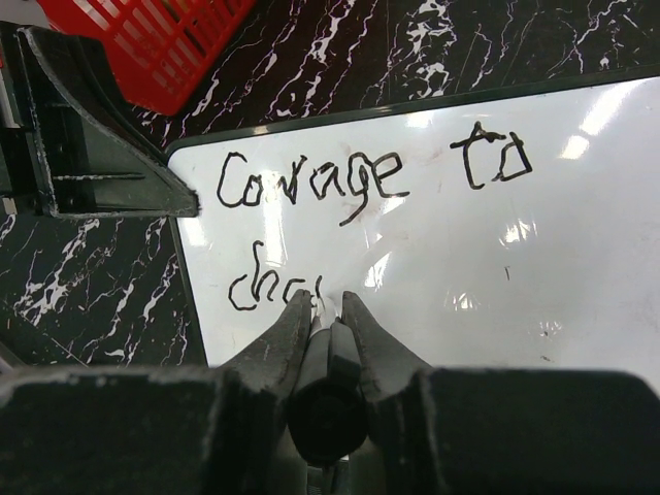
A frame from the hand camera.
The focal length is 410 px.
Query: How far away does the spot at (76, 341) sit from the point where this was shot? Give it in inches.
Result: Roughly 15.2 inches
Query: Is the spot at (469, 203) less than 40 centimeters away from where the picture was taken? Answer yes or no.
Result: Yes
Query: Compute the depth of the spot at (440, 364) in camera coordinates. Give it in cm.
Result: Roughly 20.5 centimeters
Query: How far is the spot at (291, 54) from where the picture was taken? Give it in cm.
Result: Roughly 43.8 centimeters
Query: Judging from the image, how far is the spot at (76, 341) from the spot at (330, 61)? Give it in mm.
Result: Roughly 377 millimeters
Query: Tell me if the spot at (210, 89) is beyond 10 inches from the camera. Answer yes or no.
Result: Yes
